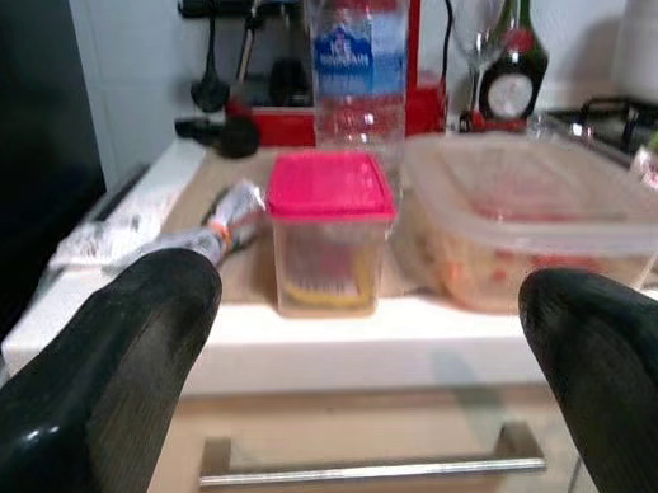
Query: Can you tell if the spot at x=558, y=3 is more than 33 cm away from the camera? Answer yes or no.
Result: yes
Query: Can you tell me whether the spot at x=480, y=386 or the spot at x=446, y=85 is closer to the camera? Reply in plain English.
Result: the spot at x=480, y=386
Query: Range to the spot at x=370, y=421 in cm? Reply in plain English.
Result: I'd estimate 32.2 cm.
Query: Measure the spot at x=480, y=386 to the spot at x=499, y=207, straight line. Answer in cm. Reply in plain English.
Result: Best guess: 11.0 cm.
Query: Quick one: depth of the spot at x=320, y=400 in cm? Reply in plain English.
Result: 31.3 cm.
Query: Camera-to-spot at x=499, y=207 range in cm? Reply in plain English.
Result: 28.8 cm or so.
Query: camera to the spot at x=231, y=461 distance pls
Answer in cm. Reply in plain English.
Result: Depth: 32.8 cm.
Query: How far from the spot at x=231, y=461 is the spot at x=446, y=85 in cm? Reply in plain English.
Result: Looks like 56.3 cm.
